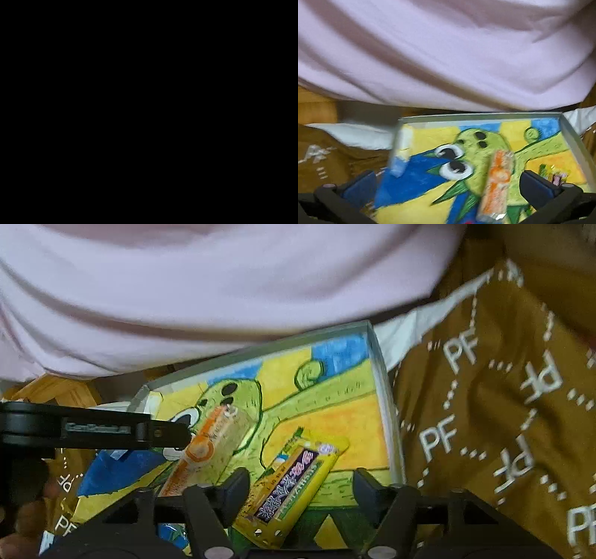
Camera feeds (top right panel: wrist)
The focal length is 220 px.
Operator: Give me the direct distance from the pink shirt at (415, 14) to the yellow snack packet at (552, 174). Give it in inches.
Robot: 15.2 in
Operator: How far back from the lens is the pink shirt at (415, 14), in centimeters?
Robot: 39.5 cm
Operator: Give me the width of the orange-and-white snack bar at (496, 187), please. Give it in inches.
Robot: 1.4 in
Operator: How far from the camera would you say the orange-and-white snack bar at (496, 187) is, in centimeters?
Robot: 32.0 cm
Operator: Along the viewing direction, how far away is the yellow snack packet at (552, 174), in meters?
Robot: 0.353 m
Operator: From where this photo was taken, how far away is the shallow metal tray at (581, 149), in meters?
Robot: 0.379 m
